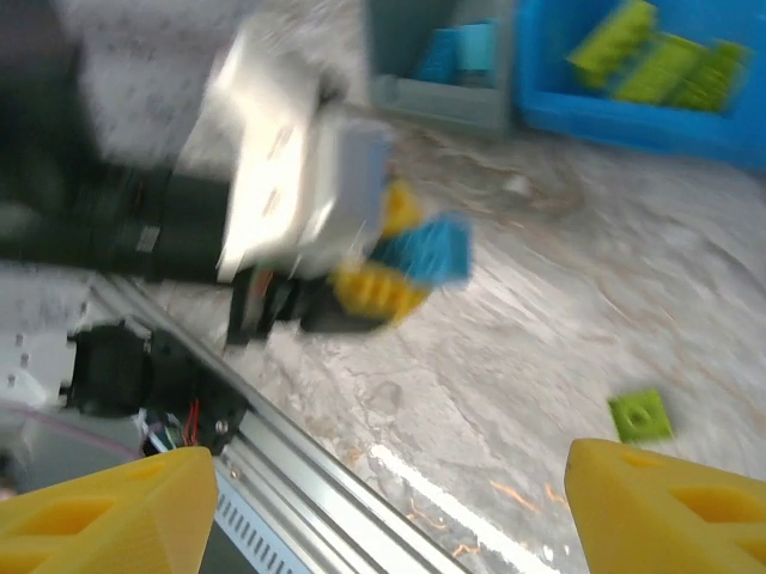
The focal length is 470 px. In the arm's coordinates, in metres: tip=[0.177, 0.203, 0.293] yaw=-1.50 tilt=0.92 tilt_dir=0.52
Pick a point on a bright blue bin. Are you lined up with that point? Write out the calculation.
Bright blue bin: pixel (554, 104)
Spot straight below the gripper: (593, 456)
Offset right in the image ≈ 0.022 m, after correcting for the viewing angle (in raw pixels, the point is left of the landing spot)
Offset up in the image ≈ 0.247 m
Image right, in the arm's axes = (cos(yaw), sin(yaw)) = (cos(-1.50), sin(-1.50)) = (0.071, -0.997)
Image up, in the arm's axes = (-sin(yaw), cos(yaw)) = (0.997, 0.071)
Move = offset right * image right + offset up * image up = 0.022 * (0.071, -0.997) + 0.247 * (0.997, 0.071) = (0.248, -0.004) m
Goal = tip + move = (0.177, 0.203) + (0.248, -0.004) = (0.425, 0.199) m
Distance to move = sqrt(0.248^2 + (-0.004)^2) = 0.248 m
Lined up (within 0.02 m)? 0.248 >= 0.02, so no
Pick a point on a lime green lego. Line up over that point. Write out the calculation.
Lime green lego: pixel (626, 29)
Spot straight below the gripper: (593, 456)
Offset right in the image ≈ 0.081 m
Offset up in the image ≈ 0.307 m
Image right, in the arm's axes = (cos(yaw), sin(yaw)) = (cos(-1.50), sin(-1.50)) = (0.071, -0.997)
Image up, in the arm's axes = (-sin(yaw), cos(yaw)) = (0.997, 0.071)
Move = offset right * image right + offset up * image up = 0.081 * (0.071, -0.997) + 0.307 * (0.997, 0.071) = (0.312, -0.059) m
Goal = tip + move = (0.177, 0.203) + (0.312, -0.059) = (0.489, 0.144) m
Distance to move = sqrt(0.312^2 + (-0.059)^2) = 0.318 m
Lined up already (within 0.02 m)? 0.318 >= 0.02, so no
